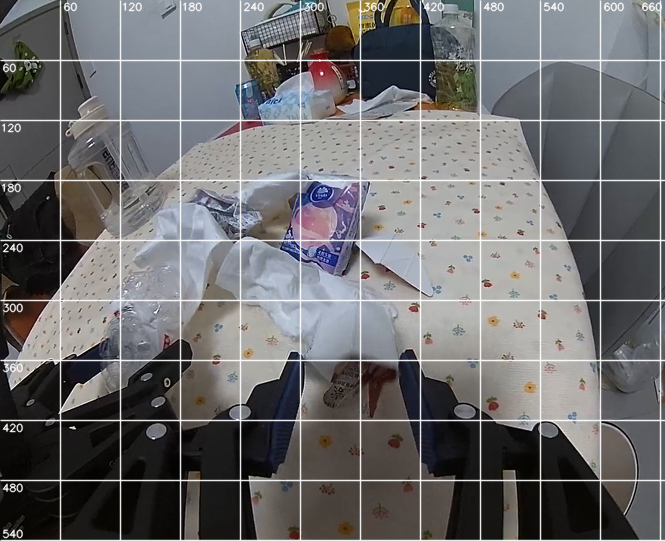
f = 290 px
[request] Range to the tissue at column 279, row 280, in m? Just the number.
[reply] 0.178
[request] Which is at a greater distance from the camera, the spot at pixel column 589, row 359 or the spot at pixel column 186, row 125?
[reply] spot at pixel column 186, row 125
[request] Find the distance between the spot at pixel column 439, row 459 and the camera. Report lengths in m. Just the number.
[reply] 0.060
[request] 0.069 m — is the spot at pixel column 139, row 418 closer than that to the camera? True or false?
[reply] False.
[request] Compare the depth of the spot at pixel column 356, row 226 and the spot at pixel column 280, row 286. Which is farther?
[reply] spot at pixel column 356, row 226
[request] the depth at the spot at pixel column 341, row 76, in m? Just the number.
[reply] 0.575
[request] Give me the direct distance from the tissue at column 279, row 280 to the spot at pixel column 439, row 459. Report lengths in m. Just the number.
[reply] 0.139
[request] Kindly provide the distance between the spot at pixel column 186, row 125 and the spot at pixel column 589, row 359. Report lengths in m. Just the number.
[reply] 1.439
